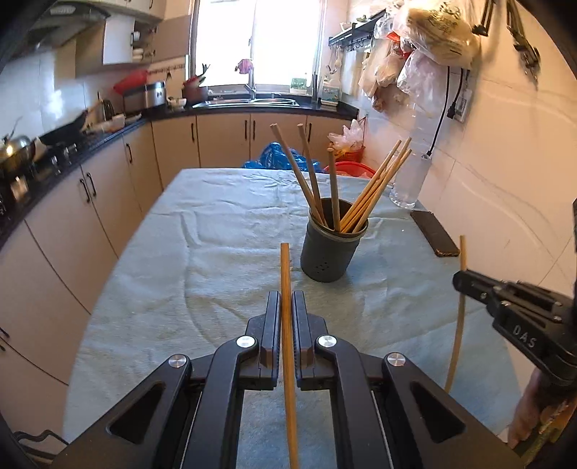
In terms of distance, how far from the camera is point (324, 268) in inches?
12.08

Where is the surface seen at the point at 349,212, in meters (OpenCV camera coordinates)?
(0.091, -0.040, 0.307)

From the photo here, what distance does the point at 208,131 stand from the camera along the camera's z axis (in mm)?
1298

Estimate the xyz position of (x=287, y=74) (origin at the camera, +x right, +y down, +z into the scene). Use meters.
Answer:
(0.007, -1.467, 1.556)

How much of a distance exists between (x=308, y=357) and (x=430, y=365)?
0.274 meters

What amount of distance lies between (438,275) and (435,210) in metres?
0.409

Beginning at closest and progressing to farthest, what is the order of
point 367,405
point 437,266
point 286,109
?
point 367,405, point 437,266, point 286,109

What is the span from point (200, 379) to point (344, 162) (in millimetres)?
1063

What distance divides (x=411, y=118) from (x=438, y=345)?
869 mm

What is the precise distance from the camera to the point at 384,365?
65 millimetres

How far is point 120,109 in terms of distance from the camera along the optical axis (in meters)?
1.118

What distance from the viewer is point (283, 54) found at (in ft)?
4.688

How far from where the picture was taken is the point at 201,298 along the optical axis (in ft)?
0.933

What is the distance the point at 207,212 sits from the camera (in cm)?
43.4

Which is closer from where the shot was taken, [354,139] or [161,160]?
[354,139]

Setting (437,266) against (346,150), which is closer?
(437,266)

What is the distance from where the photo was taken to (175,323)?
24.8cm

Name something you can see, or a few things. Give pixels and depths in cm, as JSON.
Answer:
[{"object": "holder", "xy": [330, 248], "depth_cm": 28.1}]
